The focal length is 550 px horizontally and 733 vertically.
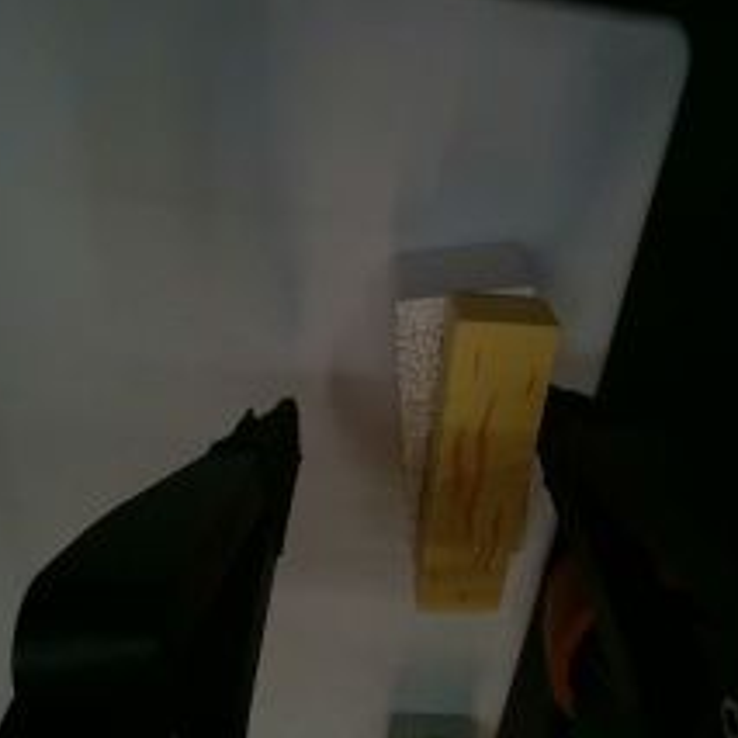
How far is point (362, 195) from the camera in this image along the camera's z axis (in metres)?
0.155

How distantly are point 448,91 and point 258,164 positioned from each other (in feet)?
0.179

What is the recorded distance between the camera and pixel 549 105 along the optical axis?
144mm

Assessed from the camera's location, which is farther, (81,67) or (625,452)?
(81,67)

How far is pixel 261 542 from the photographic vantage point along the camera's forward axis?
121mm

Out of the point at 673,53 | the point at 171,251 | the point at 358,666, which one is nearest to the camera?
the point at 673,53

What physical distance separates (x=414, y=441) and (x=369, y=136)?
0.215ft

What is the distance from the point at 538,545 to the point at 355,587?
7.2cm

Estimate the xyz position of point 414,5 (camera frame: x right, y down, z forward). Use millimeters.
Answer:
(11, -69, 135)

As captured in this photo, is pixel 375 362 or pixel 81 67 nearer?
pixel 81 67

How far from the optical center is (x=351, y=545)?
0.680 feet

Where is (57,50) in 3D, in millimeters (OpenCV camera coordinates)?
(-81, -62, 143)

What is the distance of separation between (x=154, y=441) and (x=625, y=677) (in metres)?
0.153

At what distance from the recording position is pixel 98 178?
0.510 feet

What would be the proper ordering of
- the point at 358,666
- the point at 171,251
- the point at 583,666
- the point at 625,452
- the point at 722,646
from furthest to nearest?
the point at 358,666
the point at 583,666
the point at 171,251
the point at 625,452
the point at 722,646

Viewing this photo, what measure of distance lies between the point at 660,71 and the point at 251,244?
0.389 ft

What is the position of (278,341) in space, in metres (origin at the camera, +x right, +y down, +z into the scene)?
(-0.028, -0.007, 0.174)

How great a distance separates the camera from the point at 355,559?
21.0cm

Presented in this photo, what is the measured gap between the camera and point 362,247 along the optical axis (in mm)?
161

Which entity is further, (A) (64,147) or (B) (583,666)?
(B) (583,666)

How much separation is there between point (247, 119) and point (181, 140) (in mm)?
19

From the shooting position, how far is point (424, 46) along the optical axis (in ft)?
0.456

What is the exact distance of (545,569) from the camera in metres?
0.210
